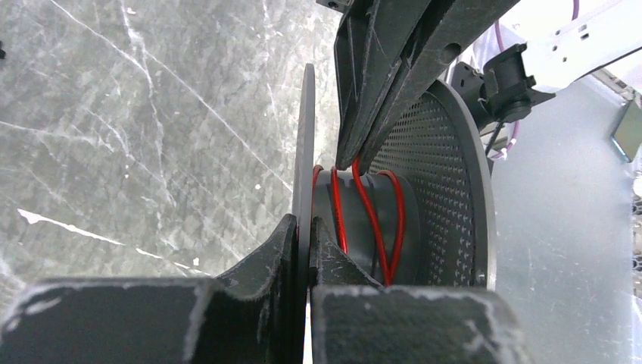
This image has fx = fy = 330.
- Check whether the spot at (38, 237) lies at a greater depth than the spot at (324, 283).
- yes
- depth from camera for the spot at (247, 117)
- roughly 424 millimeters
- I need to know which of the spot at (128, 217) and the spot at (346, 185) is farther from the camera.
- the spot at (128, 217)
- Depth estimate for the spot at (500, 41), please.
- roughly 633 millimeters
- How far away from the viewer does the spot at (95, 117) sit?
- roughly 361 millimeters
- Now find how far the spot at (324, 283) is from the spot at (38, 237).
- roughly 373 millimeters
